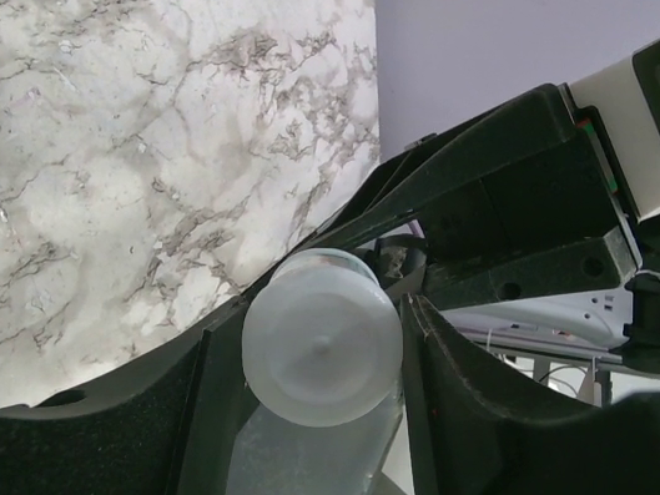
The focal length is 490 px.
Prompt: Estimate depth: point x=601, y=277.
Response: 17.5 cm

Prompt: Give me the range from the camera to point x=453, y=168.
Response: 18.8 cm

Prompt: Point x=490, y=152 is how far from the camera?
Response: 18.1 cm

Prompt: Determine whether point x=236, y=56 is positioned at a distance of less than 27 cm from the camera. (yes/no)
Response: no

Prompt: Which has the larger depth value, point x=579, y=167 or point x=182, y=124?
Response: point x=182, y=124

Prompt: What's the camera depth reading for point x=207, y=370?
Response: 9.9 cm

Prompt: Compute the norm of the vector from point x=601, y=277 to point x=579, y=167.
Response: 4.1 cm

Prompt: Measure point x=490, y=152 to point x=236, y=56, straight line.
Response: 28.8 cm

